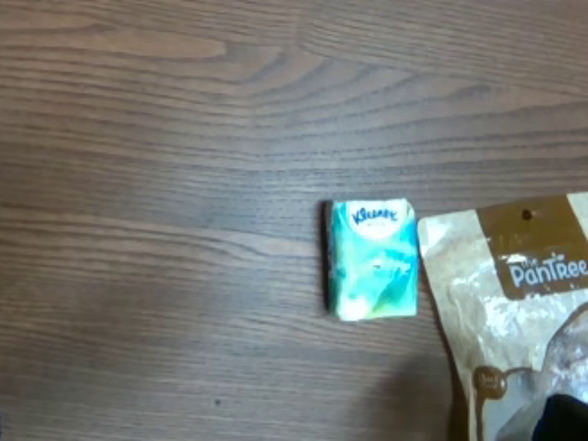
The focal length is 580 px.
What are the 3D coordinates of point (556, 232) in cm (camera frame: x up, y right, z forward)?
(-0.8, 17.8, 40.7)

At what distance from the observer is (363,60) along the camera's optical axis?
1.301 feet

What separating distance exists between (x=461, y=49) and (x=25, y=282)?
329 mm

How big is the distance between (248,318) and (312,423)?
0.08 meters

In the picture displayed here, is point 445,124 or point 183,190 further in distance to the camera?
point 445,124

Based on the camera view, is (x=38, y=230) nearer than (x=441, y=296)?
Yes

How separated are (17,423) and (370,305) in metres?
0.23

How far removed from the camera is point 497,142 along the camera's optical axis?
1.364ft

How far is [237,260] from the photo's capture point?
379mm

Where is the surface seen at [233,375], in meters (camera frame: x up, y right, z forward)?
(-0.100, -0.040, 0.378)

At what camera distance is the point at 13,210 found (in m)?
0.35

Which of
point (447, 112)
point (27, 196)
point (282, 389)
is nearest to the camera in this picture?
point (27, 196)

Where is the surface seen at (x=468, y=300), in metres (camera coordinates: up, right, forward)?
(-0.052, 0.113, 0.387)

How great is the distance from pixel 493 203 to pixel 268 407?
209 mm

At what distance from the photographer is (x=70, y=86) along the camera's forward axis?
358 millimetres

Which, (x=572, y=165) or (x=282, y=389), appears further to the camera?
(x=572, y=165)

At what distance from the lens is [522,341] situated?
380 millimetres

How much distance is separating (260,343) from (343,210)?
102 millimetres

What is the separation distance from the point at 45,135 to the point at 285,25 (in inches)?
6.74

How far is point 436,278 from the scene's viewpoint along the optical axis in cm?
39.6

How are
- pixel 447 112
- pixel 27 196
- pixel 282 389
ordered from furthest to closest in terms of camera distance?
1. pixel 447 112
2. pixel 282 389
3. pixel 27 196

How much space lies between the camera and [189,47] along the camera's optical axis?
0.37 m

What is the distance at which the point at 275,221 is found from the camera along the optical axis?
15.11 inches
